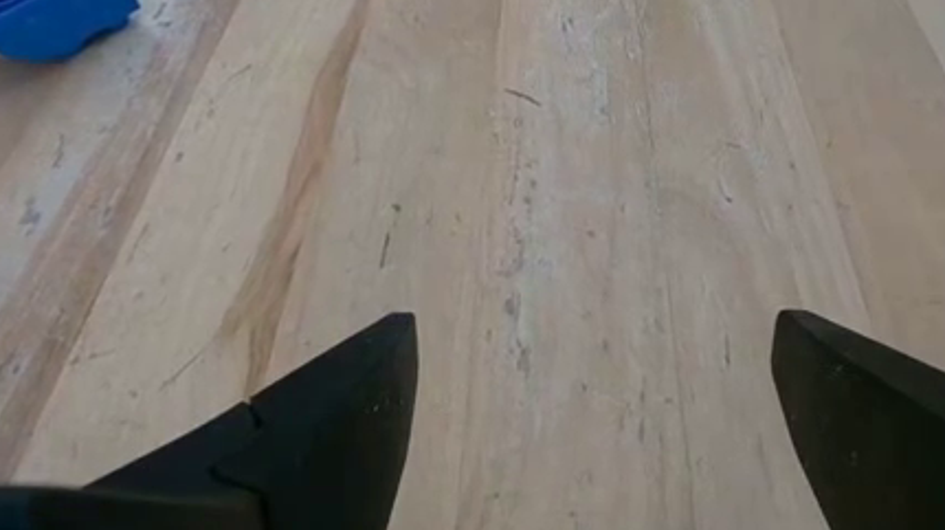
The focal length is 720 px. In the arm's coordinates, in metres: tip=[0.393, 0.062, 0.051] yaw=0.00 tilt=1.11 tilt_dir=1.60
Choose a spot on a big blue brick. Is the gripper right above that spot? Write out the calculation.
Big blue brick: pixel (45, 1)
Spot straight below the gripper: (587, 476)
Gap right in the image ~ -0.160 m
Gap up in the image ~ 0.137 m
Image right, in the arm's axes = (cos(yaw), sin(yaw)) = (cos(0.00), sin(0.00)) = (1.000, 0.000)
Image up, in the arm's axes = (-sin(yaw), cos(yaw)) = (0.000, 1.000)
Move = gap right * image right + gap up * image up = -0.160 * (1.000, 0.000) + 0.137 * (0.000, 1.000) = (-0.160, 0.137) m
Goal = tip + move = (0.393, 0.062) + (-0.160, 0.137) = (0.233, 0.199) m
Length of the move = sqrt((-0.160)**2 + 0.137**2) = 0.211 m
Lined up (within 0.02 m)? 0.211 >= 0.02, so no
